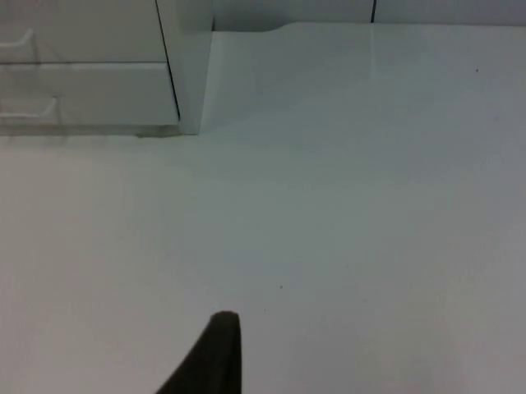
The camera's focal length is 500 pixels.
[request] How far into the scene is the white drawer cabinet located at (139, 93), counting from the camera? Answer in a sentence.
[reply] As far as I can tell, the white drawer cabinet located at (139, 93) is 0.534 metres from the camera.
